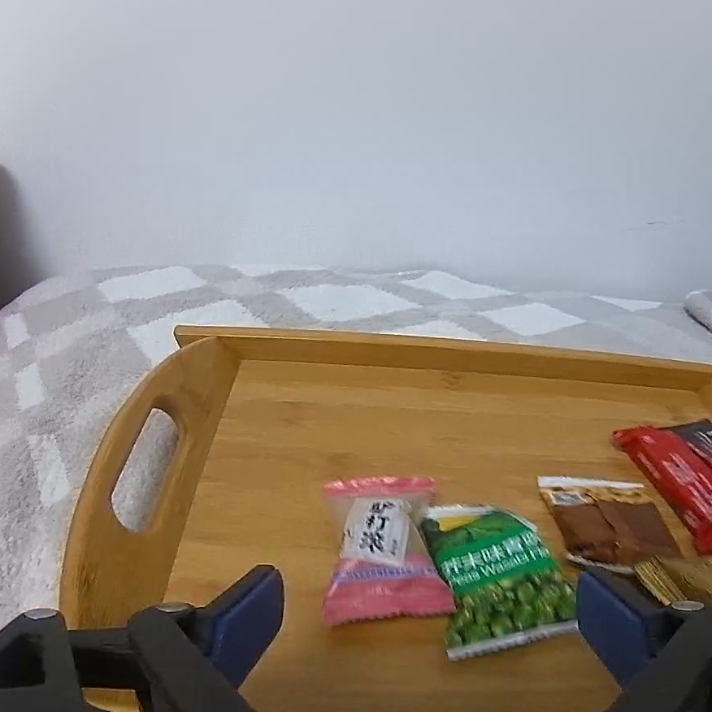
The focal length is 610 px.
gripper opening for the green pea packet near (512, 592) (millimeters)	40
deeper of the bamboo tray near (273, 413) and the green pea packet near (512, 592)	bamboo tray
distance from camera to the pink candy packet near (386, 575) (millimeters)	209
